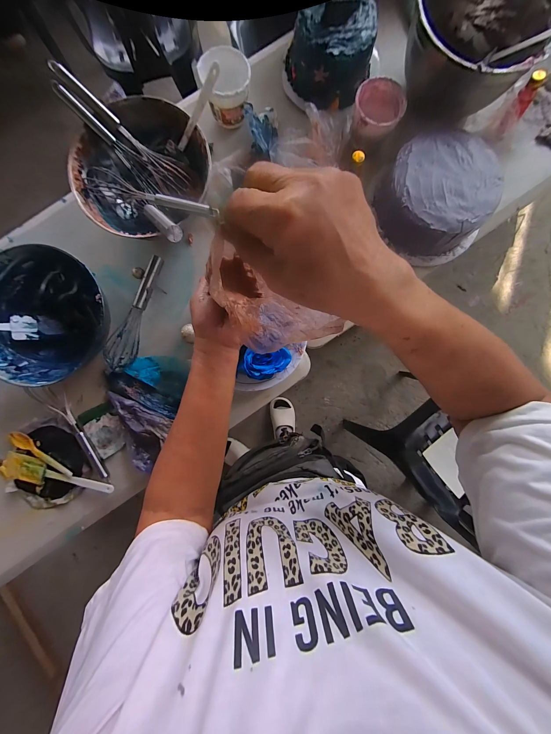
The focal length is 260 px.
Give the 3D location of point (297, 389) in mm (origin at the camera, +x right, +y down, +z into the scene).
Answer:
(106, 108, 1251)

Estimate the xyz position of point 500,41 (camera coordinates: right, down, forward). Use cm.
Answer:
(45.8, -66.4, 52.2)

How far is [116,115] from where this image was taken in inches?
17.68

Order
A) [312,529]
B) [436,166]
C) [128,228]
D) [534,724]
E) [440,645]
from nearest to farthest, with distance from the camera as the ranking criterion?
[534,724], [440,645], [312,529], [436,166], [128,228]

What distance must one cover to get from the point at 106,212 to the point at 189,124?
8.73 inches

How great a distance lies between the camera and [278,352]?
0.472m

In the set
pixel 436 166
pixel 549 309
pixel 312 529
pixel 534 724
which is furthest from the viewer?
pixel 549 309

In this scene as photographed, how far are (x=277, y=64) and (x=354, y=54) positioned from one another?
17.4cm

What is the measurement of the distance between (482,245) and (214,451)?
1.638 meters

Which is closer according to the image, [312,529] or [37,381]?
[312,529]

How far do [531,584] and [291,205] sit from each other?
280mm

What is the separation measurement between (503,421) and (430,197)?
1.413ft

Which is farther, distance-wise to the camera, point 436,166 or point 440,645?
point 436,166

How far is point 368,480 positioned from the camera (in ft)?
4.229

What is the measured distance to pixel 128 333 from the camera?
0.518m

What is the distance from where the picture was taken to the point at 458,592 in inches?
6.64

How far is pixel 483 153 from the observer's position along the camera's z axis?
1.542 ft

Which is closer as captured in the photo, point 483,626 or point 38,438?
point 483,626

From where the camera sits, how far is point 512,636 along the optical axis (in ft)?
0.469

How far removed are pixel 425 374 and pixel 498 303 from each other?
59.87 inches

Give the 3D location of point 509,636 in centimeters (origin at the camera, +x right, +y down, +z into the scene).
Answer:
(13.1, 15.1, 14.4)

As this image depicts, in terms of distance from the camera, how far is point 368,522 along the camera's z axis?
233 millimetres

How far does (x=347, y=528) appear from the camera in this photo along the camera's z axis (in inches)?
9.64
